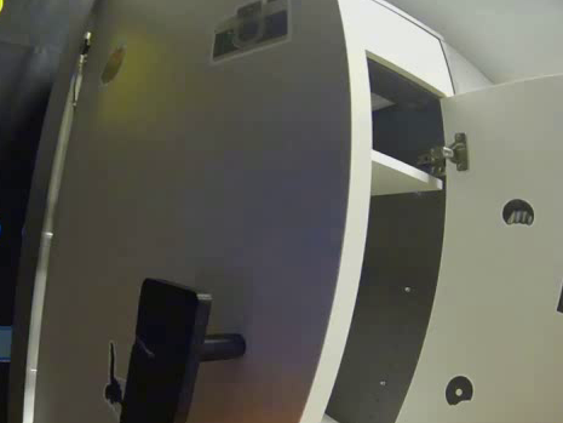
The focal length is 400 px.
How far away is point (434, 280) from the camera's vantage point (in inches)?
5.82

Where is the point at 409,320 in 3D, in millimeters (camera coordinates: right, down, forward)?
(57, 46, 152)

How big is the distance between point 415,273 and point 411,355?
0.122 feet

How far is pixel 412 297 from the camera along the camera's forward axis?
0.15 meters

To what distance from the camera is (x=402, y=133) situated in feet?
0.58

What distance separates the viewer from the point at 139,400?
8.7 cm

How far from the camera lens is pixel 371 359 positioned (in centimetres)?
16.3

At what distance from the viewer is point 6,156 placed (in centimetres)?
14.8

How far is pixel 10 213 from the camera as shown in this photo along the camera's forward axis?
147 millimetres

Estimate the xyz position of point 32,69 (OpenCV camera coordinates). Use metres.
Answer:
(-0.117, -0.091, 0.160)

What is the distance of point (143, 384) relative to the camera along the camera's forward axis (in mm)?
88

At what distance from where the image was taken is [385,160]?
145mm

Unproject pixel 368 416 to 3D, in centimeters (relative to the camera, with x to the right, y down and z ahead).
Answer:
(4.7, 9.6, 14.9)
